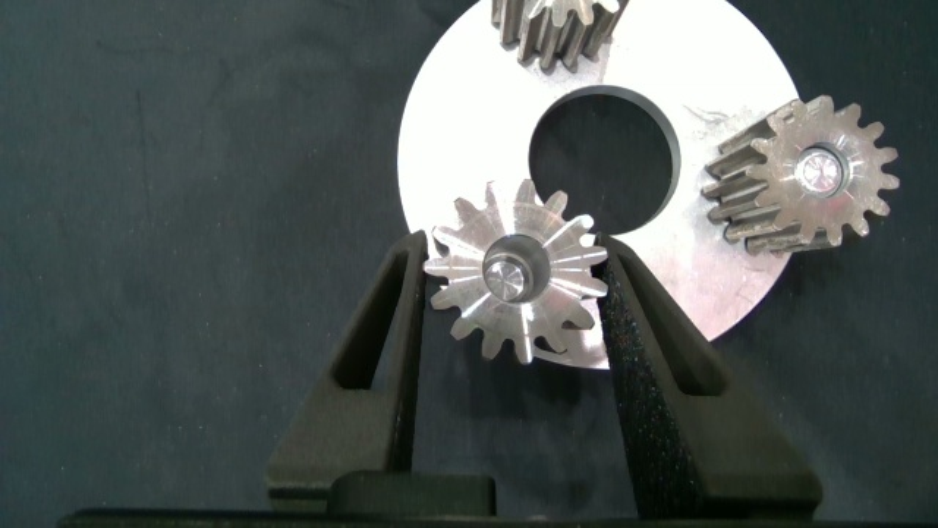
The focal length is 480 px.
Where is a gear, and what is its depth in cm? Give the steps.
Location: (516, 263)
Edges: (485, 355), (541, 205)
Size in the image = √((541 - 485)² + (355 - 205)²) = 160 px
Actual size ≈ 3.6 cm
Depth = focal length × actual size / size in the image = 480 × 3.6 / 160 = 10.8 cm
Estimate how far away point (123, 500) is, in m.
0.157
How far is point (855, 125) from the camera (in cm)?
12.7
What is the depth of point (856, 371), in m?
0.163
